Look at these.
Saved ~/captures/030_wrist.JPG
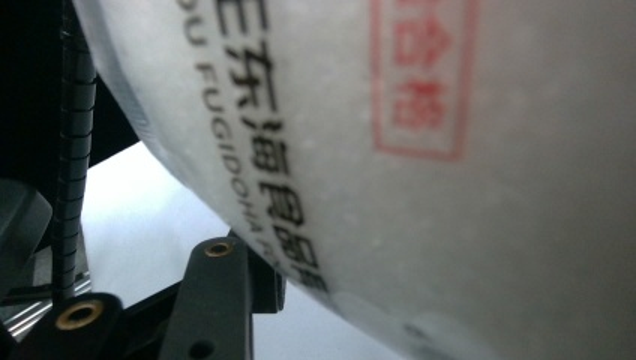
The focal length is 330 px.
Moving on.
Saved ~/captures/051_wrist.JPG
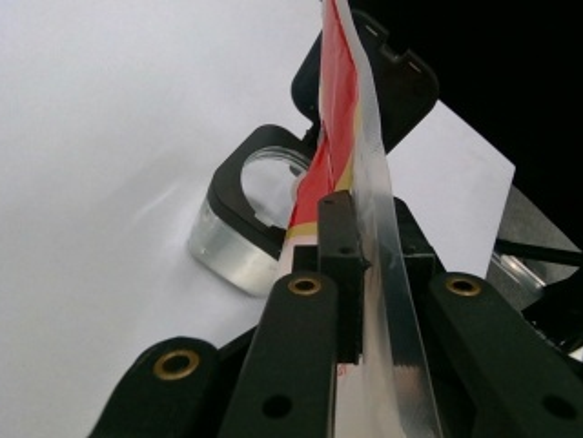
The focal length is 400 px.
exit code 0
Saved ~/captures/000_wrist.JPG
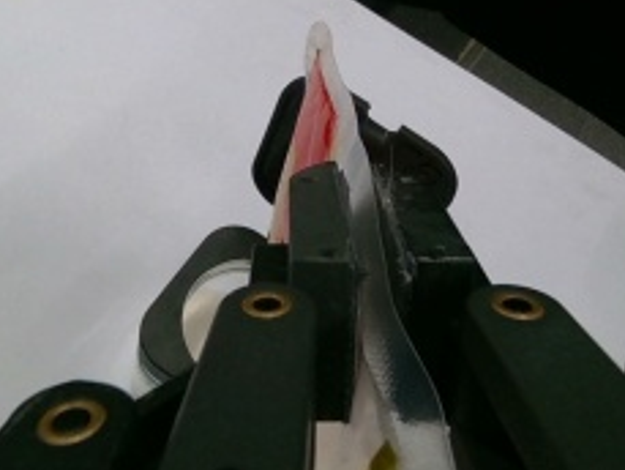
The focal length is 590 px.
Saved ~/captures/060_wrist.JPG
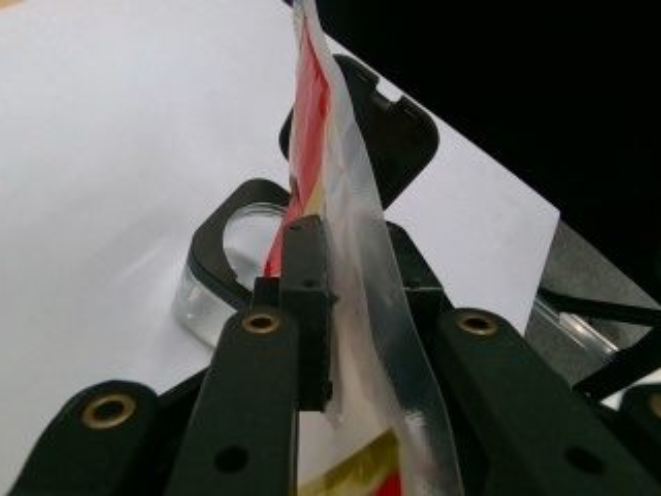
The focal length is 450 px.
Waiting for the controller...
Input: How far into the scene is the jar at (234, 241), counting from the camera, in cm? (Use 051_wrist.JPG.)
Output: 22.9 centimeters
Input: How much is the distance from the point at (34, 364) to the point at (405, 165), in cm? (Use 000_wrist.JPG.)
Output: 20.4 centimeters
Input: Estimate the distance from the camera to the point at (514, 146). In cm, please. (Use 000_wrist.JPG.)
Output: 45.2 centimeters
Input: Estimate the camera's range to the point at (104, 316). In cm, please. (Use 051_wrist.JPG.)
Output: 24.2 centimeters
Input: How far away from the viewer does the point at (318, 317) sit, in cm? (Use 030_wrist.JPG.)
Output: 16.6 centimeters
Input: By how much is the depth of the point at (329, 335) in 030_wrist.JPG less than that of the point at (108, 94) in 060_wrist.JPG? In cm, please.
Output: 18.1 centimeters
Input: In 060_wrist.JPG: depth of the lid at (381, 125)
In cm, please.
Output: 21.7 centimeters
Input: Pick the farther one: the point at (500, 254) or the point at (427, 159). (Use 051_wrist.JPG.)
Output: The point at (500, 254)
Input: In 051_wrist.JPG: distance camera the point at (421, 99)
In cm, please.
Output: 20.8 centimeters
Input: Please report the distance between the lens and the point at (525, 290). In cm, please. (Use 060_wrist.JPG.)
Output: 42.5 centimeters
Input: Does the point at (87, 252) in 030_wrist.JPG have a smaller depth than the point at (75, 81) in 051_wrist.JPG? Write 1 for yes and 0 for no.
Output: 1
